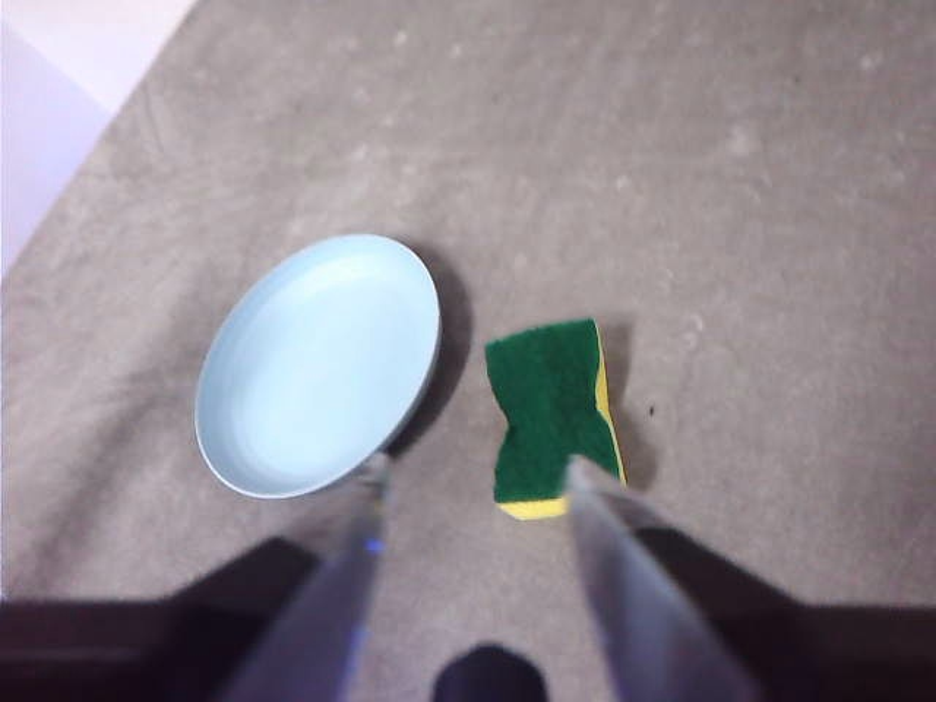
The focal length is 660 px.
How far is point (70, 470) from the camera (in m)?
0.56
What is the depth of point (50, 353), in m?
0.66
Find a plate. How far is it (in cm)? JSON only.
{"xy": [316, 369], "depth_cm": 48.1}
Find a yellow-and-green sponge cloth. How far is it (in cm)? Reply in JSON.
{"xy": [547, 376], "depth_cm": 36.1}
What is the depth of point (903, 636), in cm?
5.6
